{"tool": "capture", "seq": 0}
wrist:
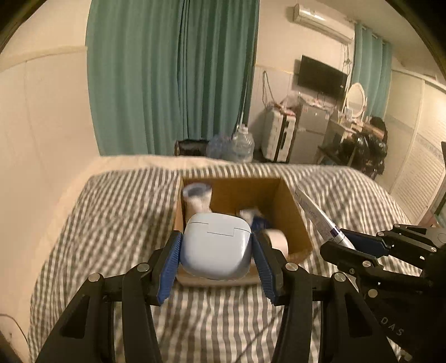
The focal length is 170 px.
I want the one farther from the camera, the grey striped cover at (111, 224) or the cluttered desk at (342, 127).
The cluttered desk

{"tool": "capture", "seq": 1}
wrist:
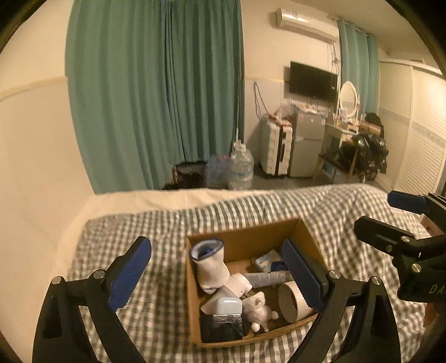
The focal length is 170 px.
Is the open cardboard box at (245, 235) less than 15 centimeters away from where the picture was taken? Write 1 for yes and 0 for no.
0

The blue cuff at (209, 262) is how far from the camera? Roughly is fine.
25 centimeters

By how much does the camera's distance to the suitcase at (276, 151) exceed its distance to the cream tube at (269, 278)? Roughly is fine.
148 centimeters

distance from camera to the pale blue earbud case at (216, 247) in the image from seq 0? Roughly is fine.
11 centimeters

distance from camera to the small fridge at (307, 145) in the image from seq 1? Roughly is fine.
173 centimeters

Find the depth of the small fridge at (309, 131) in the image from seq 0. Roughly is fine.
170 centimeters

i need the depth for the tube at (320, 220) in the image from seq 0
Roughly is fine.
13 centimeters

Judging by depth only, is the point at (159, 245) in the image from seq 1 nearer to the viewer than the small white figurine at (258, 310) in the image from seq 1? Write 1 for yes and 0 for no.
0

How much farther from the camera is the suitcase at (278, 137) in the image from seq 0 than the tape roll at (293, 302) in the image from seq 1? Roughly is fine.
156 centimeters

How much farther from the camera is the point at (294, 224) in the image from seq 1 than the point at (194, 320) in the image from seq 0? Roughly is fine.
10 centimeters

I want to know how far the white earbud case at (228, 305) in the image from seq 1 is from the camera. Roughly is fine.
23 centimeters

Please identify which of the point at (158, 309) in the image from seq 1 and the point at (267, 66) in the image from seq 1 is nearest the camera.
The point at (158, 309) in the image from seq 1

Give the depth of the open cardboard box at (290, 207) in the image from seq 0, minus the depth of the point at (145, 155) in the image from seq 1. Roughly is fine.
-102 centimeters

